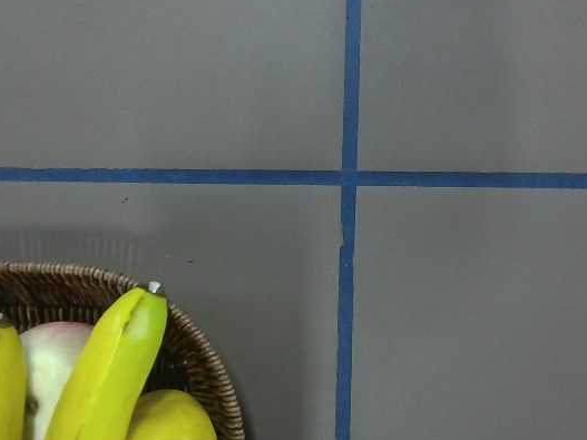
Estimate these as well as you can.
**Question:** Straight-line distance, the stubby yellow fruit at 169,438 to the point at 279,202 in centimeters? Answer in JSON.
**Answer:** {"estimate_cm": 16}

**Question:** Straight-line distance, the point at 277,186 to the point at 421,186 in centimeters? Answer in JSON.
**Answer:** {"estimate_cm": 10}

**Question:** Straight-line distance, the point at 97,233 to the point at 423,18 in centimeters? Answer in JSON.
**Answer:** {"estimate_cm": 27}

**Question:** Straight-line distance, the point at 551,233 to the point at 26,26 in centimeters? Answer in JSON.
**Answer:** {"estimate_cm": 40}

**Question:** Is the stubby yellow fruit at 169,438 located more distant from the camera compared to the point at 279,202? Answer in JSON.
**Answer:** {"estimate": false}

